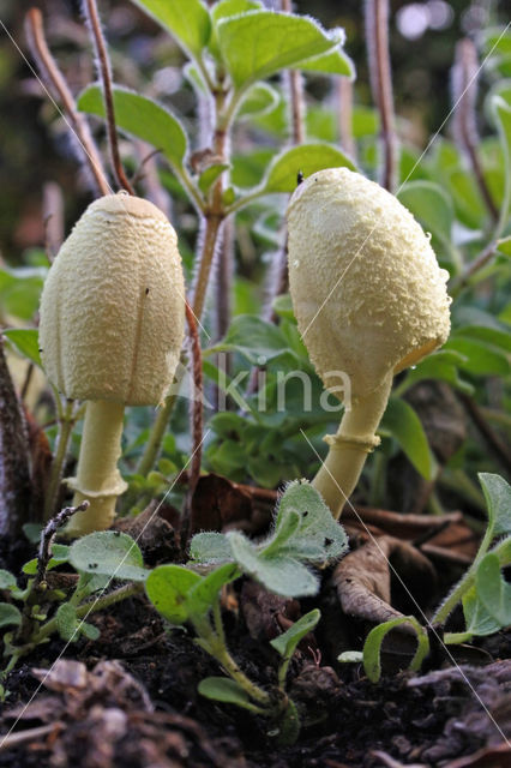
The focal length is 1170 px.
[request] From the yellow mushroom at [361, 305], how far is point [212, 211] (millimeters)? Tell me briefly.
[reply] Taking depth into account, the yellow mushroom at [361, 305] and point [212, 211] are 62 millimeters apart.
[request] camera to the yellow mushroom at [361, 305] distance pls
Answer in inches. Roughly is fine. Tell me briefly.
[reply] The camera is separated from the yellow mushroom at [361, 305] by 9 inches.
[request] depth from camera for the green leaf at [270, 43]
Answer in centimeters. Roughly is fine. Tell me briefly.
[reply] In this image, the depth of the green leaf at [270, 43] is roughly 25 centimeters.
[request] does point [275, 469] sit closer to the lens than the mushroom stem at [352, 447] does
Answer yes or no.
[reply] no
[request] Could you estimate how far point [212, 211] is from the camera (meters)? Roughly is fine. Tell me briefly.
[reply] In camera coordinates, point [212, 211] has a depth of 0.27 meters.
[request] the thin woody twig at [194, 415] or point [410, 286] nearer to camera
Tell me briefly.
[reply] Between the thin woody twig at [194, 415] and point [410, 286], the lens is nearest to point [410, 286].
